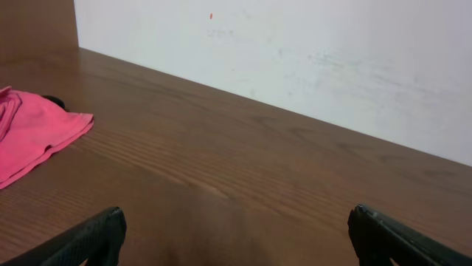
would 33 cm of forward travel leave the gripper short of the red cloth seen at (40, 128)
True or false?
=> false
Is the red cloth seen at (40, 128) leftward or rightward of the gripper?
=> left
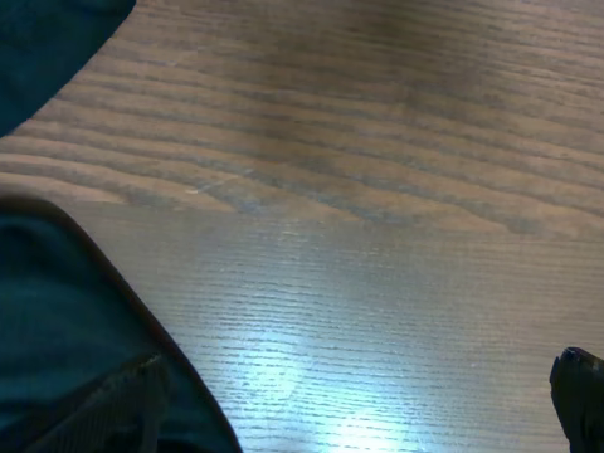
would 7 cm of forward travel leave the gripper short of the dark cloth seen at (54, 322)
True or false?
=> true
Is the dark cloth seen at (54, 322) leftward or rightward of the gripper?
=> left
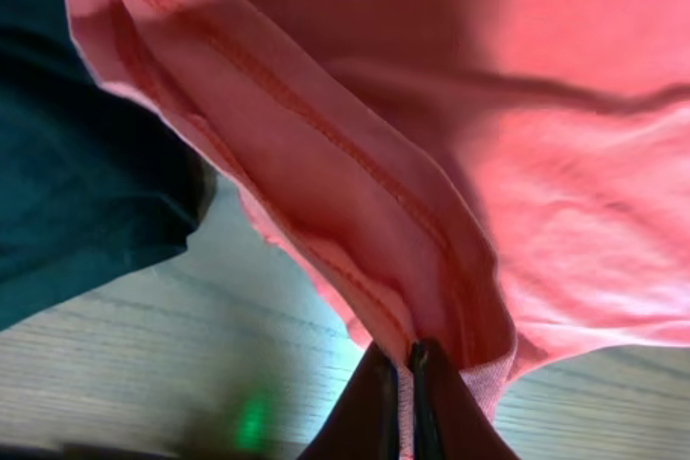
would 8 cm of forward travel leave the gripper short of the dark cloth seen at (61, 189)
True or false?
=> true
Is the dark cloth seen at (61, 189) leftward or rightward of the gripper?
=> left
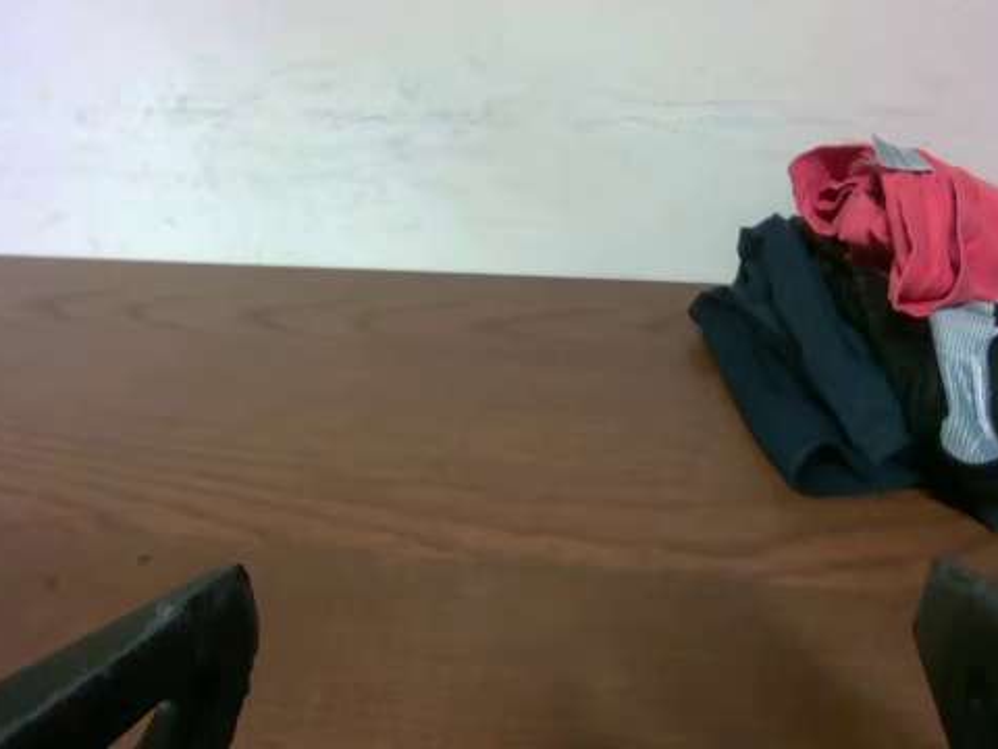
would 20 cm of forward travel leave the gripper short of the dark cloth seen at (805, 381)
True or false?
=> true
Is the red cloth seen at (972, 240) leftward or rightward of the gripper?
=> right
